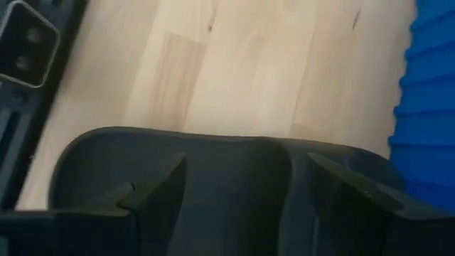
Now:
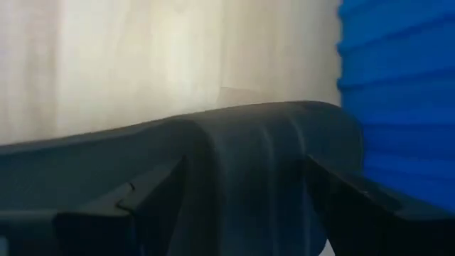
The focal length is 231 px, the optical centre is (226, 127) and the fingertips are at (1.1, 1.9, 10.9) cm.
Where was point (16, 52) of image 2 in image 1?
[175, 78]
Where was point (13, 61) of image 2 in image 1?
[172, 83]
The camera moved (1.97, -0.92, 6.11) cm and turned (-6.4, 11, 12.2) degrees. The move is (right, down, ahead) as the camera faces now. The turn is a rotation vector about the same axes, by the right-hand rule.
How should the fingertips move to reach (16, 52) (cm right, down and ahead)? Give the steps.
Same point in image 1: (175, 78)
Lens distortion: small
Without the rotation = (175, 78) rotated by (6.4, -11, -12.2) degrees = (110, 64)
Shift in x = 110 − 16 = 94 px
Pixels from centre = 110 − 226 = -116 px
Depth = (focal length × move right − pixels from centre × move ahead) / shift = (231 × 1.97 − (-116) × 6.11) / 94 = (455.07 − (-708.76)) / 94 = 1163.83 / 94 = 12.4 cm
Right of the camera = (x − centre x) × depth / focal length = (16 − 226) × 12.4 / 231 = -11.3 cm
Down from the camera = (y − centre y) × depth / focal length = (52 − 127) × 12.4 / 231 = -4.0 cm
From the fingertips = (right, down, depth) − fingertips = (-11.3, -4.0, 12.4) − (1.1, 1.9, 10.9) = (-12.4, -5.9, 1.5) cm
Between the fingers? no
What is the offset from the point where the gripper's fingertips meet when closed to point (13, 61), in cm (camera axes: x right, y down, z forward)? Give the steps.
Same point in image 1: (172, 83)
Lens distortion: small
Without the rotation = (172, 83) rotated by (6.4, -11, -12.2) degrees = (108, 70)
Shift in x = 108 − 13 = 95 px
Pixels from centre = 108 − 226 = -118 px
Depth = (focal length × move right − pixels from centre × move ahead) / shift = (231 × 1.97 − (-118) × 6.11) / 95 = (455.07 − (-720.98)) / 95 = 1176.05 / 95 = 12.4 cm
Right of the camera ≈ -11.6 cm
Down from the camera ≈ -3.6 cm
From the fingertips = (right, down, depth) − fingertips = (-11.6, -3.6, 12.4) − (1.1, 1.9, 10.9) = (-12.7, -5.5, 1.5) cm
Between the fingers? no
